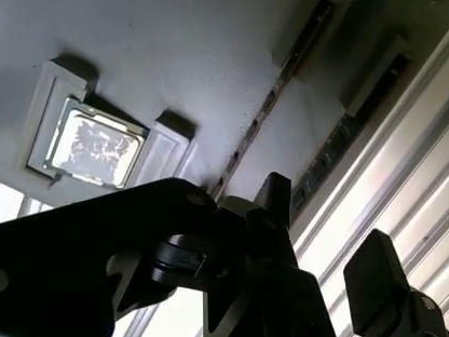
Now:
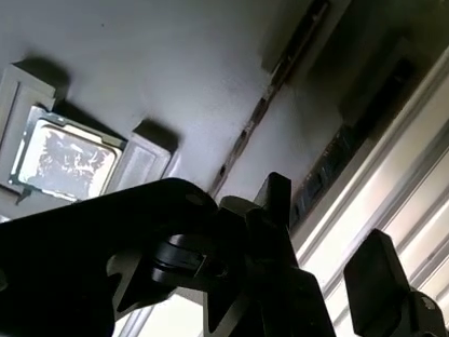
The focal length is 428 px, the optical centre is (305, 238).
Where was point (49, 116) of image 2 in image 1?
[81, 106]
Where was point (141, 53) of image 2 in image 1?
[164, 50]
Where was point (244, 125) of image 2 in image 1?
[255, 115]
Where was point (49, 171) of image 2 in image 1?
[79, 157]
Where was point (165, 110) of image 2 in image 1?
[183, 102]
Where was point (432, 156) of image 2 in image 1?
[426, 143]
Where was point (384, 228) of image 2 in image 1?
[383, 210]
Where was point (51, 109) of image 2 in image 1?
[82, 100]
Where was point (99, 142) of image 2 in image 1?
[124, 130]
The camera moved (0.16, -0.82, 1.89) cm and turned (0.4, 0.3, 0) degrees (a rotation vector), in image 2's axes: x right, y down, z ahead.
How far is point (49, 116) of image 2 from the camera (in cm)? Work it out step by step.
Same point in image 1: (81, 106)
Lens distortion: small
With the camera's turn undone = (81, 106) rotated by (-0.4, -0.3, 0) degrees = (79, 109)
Parallax in x = 79 - 49 = 30 px
Pixels from centre = 79 - 305 = -226 px
Depth = (focal length * move right - pixels from centre * move ahead) / parallax = (428 * 0.16 - (-226) * 1.89) / 30 = (68.48 - (-427.14)) / 30 = 495.62 / 30 = 16.5 cm
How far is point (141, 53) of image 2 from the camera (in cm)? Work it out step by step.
Same point in image 1: (164, 50)
Lens distortion: small
With the camera's turn undone = (164, 50) rotated by (-0.4, -0.3, 0) degrees = (162, 53)
Parallax in x = 162 - 141 = 21 px
Pixels from centre = 162 - 305 = -143 px
Depth = (focal length * move right - pixels from centre * move ahead) / parallax = (428 * 0.16 - (-143) * 1.89) / 21 = (68.48 - (-270.27)) / 21 = 338.75 / 21 = 16.1 cm
